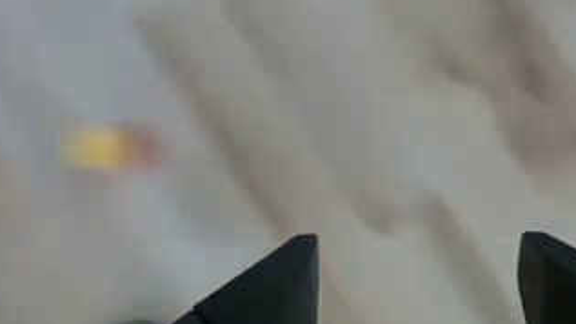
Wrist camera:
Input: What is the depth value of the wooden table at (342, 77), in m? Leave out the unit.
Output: 0.308
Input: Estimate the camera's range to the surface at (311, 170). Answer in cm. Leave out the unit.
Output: 30.9
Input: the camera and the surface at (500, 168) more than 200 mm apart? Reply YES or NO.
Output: YES
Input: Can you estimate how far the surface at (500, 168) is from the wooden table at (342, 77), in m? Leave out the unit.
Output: 0.100
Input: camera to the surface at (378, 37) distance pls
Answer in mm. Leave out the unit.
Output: 309
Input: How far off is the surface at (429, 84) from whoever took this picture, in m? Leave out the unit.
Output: 0.310
